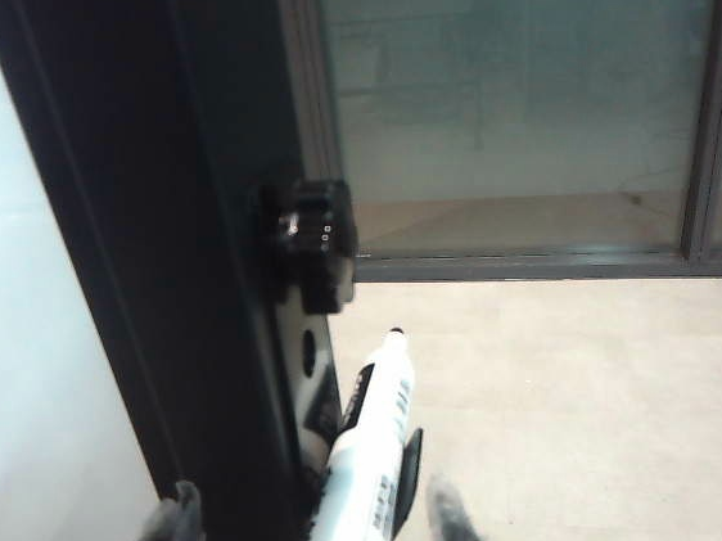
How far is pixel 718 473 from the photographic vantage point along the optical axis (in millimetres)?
1161

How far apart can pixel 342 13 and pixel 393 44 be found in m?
0.148

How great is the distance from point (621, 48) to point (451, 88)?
1.448 feet

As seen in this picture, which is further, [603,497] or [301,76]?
[301,76]

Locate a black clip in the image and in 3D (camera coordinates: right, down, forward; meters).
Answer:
(312,240), at (-0.007, -0.004, 0.086)

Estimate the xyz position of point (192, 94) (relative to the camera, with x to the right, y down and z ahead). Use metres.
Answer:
(-0.020, -0.021, 0.071)

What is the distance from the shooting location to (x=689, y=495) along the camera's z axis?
1.120 meters

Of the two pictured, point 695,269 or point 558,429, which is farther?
point 695,269

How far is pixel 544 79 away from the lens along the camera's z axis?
1535mm

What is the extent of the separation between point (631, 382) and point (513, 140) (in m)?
0.701

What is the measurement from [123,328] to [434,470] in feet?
3.909

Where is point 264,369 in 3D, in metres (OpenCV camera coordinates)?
(-0.015, 0.015, 0.090)

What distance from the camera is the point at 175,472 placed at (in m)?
0.104

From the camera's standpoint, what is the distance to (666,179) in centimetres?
168.1

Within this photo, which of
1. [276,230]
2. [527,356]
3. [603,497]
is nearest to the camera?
[276,230]

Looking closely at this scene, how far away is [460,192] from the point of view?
167.4cm

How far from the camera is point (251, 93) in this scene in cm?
8.3

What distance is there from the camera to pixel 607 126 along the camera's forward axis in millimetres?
1603

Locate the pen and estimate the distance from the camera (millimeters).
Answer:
(373,459), 105 millimeters
